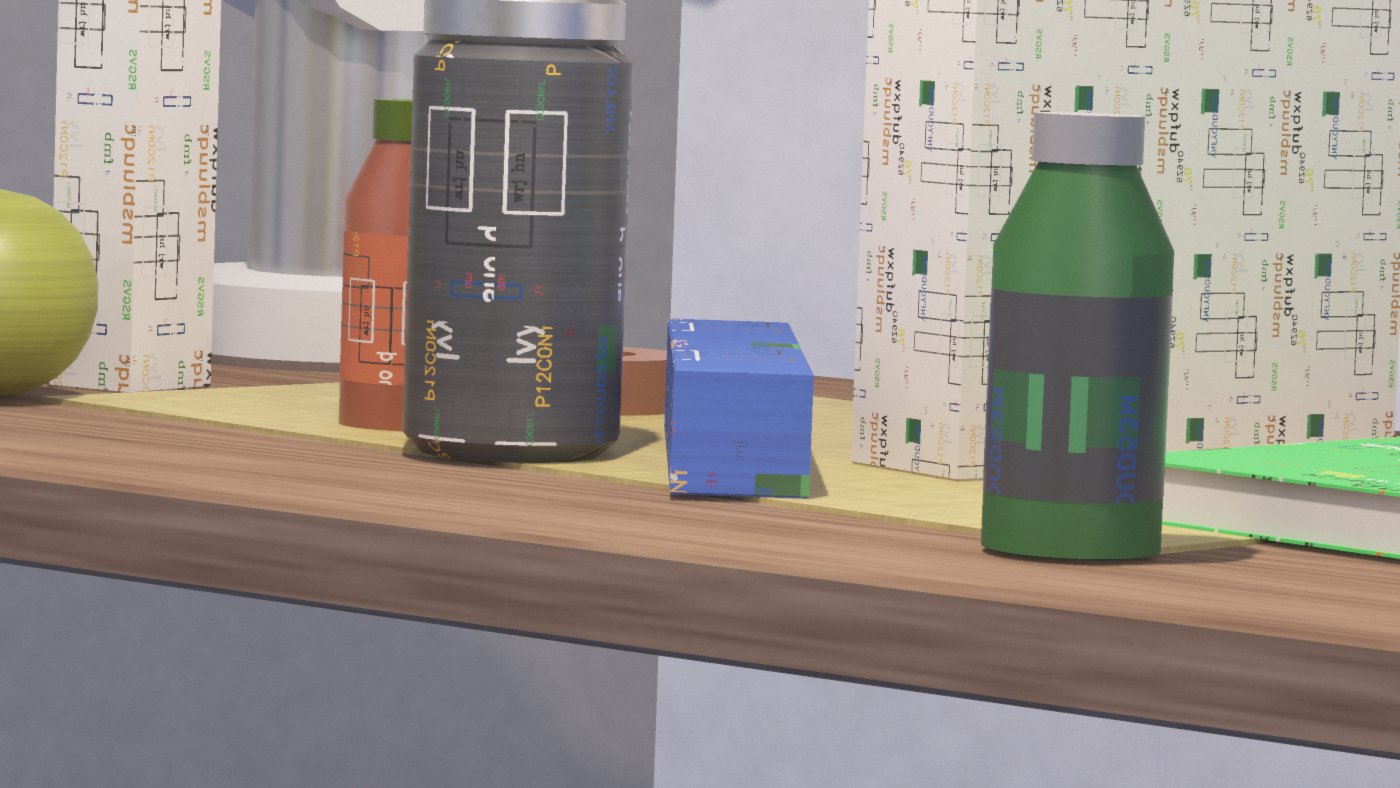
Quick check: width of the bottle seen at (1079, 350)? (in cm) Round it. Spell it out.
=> five centimetres
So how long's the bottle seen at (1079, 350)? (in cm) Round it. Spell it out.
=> twelve centimetres
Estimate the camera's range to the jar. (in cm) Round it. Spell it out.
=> one hundred forty-one centimetres
